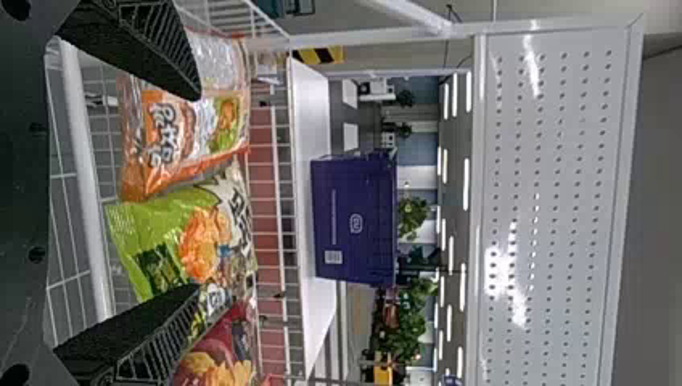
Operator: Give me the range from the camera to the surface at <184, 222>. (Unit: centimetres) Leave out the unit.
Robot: 32.3
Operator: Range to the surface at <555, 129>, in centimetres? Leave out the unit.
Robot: 44.3
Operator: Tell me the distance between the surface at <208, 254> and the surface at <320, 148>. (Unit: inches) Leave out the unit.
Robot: 47.5
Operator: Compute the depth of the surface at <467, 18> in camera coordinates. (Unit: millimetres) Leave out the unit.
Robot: 1957
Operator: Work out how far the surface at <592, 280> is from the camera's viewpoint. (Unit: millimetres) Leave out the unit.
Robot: 466
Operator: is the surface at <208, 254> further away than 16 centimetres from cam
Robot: yes
